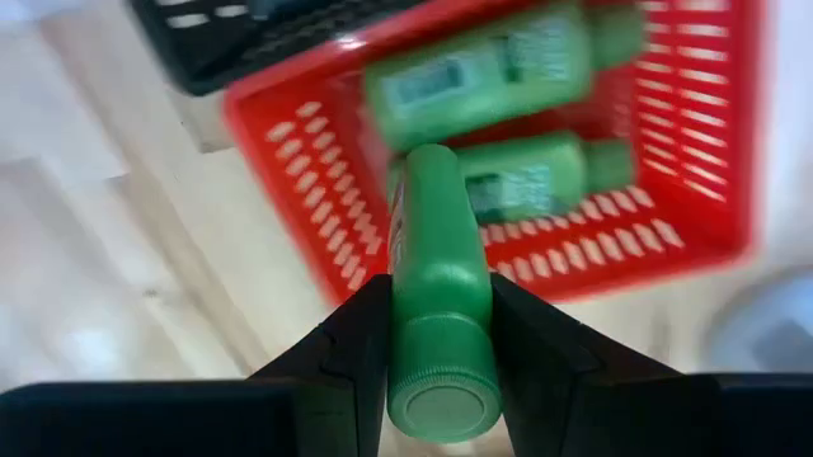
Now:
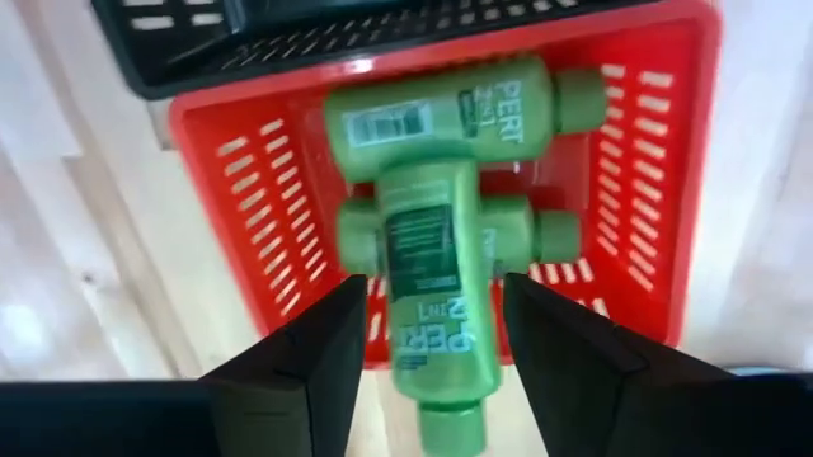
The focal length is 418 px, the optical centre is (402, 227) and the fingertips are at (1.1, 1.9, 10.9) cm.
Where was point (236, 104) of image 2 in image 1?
[277, 89]
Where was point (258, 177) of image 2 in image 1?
[306, 158]
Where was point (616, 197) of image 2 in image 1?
[669, 117]
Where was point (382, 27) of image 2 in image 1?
out of view
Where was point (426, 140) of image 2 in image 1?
[468, 92]
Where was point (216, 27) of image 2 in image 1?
[244, 17]
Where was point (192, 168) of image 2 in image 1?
[249, 155]
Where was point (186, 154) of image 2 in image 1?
[242, 142]
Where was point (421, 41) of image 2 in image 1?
out of view
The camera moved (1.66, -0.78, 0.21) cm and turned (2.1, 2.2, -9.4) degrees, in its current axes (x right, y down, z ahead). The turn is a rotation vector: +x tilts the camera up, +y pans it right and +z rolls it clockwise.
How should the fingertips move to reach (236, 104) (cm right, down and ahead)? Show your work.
Match in image 1: (277, 89)
Lens distortion: small
With the camera's turn undone = (277, 89) rotated by (-2.1, -2.2, 9.4) degrees = (284, 85)
Disparity in x = 284 − 236 = 48 px
Pixels from centre = 284 − 402 = -118 px
Depth = (focal length × move right − pixels from centre × move ahead) / disparity = (418 × 1.66 − (-118) × 0.21) / 48 = (693.88 − (-24.78)) / 48 = 718.66 / 48 = 15.0 cm
Right of the camera = (x − centre x) × depth / focal length = (236 − 402) × 15.0 / 418 = -6.0 cm
Down from the camera = (y − centre y) × depth / focal length = (104 − 227) × 15.0 / 418 = -4.4 cm
Offset = (right, down, depth) − fingertips = (-6.0, -4.4, 15.0) − (1.1, 1.9, 10.9) = (-7.1, -6.3, 4.1) cm
Between the fingers? no
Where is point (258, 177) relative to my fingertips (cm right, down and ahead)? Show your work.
Match in image 1: (306, 158)
Lens distortion: small
With the camera's turn undone = (306, 158) rotated by (-2.1, -2.2, 9.4) degrees = (301, 157)
Disparity in x = 301 − 258 = 43 px
Pixels from centre = 301 − 402 = -101 px
Depth = (focal length × move right − pixels from centre × move ahead) / disparity = (418 × 1.66 − (-101) × 0.21) / 43 = (693.88 − (-21.21)) / 43 = 715.09 / 43 = 16.6 cm
Right of the camera = (x − centre x) × depth / focal length = (258 − 402) × 16.6 / 418 = -5.7 cm
Down from the camera = (y − centre y) × depth / focal length = (177 − 227) × 16.6 / 418 = -2.0 cm
Offset = (right, down, depth) − fingertips = (-5.7, -2.0, 16.6) − (1.1, 1.9, 10.9) = (-6.8, -3.9, 5.7) cm
Between the fingers? no
